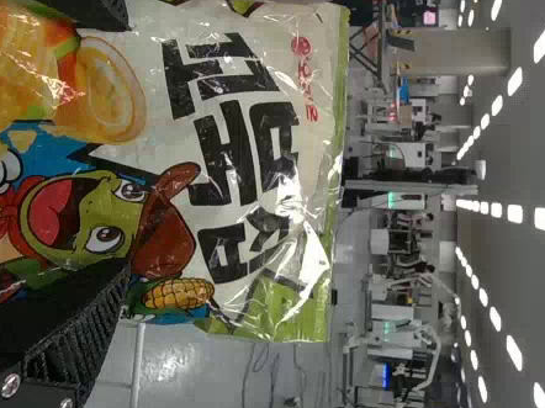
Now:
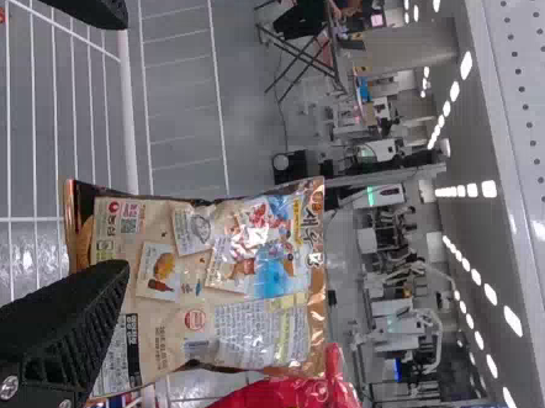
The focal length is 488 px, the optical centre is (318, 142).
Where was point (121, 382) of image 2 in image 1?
out of view
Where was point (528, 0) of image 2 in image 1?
out of view
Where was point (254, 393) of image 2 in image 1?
out of view
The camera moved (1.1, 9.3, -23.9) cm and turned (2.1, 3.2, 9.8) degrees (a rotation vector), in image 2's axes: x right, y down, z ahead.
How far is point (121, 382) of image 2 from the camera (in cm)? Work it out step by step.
Match in image 1: out of view, so can't triangulate
Depth by eye ≈ 34.8 cm
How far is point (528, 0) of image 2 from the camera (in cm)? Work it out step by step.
Match in image 1: out of view, so can't triangulate
Depth by eye ≈ 43.2 cm
